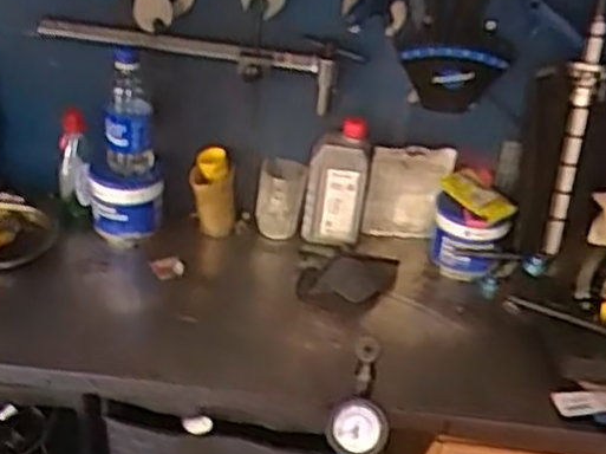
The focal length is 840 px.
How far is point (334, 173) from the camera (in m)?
1.147
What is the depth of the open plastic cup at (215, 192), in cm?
119.3
